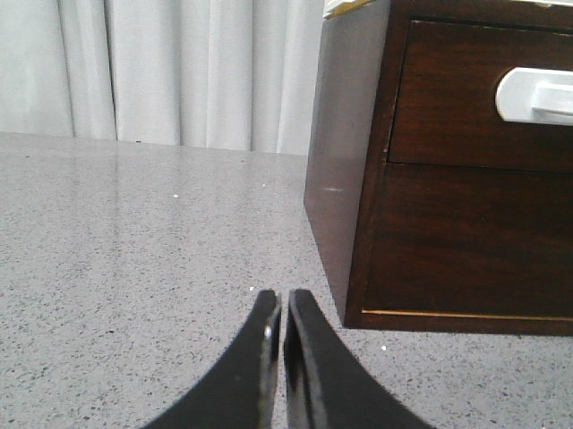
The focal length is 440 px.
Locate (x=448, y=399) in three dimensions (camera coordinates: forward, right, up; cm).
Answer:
(24.9, 9.0, -11.4)

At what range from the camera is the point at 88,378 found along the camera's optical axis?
0.793 ft

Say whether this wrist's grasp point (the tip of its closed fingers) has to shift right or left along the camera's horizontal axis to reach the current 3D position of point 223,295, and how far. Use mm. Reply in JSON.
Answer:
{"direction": "left", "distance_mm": 47}

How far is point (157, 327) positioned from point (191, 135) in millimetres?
532

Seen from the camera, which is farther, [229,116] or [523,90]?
[229,116]

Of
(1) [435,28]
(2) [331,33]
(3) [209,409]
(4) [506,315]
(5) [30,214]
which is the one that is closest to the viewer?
(3) [209,409]

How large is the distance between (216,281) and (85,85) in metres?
0.54

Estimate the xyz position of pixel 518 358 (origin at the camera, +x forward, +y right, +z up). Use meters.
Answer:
(0.288, 0.150, -0.105)

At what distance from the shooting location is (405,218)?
0.917 feet

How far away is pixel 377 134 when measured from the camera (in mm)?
261

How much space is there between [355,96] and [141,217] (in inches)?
10.51

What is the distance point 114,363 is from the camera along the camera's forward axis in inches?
9.98

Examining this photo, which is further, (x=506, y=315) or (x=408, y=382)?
(x=506, y=315)

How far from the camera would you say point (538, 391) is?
26.1 centimetres

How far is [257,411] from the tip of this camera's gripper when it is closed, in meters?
0.05

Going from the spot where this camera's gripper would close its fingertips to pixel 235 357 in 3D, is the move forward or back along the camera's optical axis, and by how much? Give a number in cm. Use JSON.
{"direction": "back", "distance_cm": 3.7}

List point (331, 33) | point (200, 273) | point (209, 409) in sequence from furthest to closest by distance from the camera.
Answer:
1. point (331, 33)
2. point (200, 273)
3. point (209, 409)

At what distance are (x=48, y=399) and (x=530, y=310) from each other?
301 millimetres

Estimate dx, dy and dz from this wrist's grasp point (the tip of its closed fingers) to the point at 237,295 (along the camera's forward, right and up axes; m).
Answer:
(0.215, -0.037, -0.041)

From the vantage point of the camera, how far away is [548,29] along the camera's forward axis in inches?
9.83

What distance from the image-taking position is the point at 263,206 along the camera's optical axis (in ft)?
1.71

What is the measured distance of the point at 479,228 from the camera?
285mm

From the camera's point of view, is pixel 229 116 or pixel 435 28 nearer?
pixel 435 28

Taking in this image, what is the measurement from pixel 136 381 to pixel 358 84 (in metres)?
0.22

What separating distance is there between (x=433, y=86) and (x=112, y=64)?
2.031 ft

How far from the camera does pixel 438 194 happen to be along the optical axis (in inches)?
10.85

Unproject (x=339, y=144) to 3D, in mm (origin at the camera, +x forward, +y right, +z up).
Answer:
(342, 41, 41)
